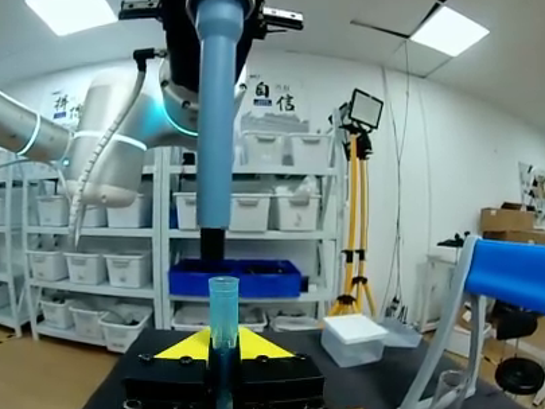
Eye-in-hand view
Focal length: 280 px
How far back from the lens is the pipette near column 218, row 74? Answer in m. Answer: roughly 0.082 meters
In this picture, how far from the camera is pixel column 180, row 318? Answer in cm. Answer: roughly 186.3 centimeters
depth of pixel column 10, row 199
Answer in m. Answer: roughly 1.541 meters
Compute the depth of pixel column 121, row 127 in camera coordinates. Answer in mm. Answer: roughly 290 millimeters
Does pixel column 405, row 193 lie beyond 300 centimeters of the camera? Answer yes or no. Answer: no
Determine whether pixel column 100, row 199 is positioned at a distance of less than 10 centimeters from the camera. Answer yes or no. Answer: no
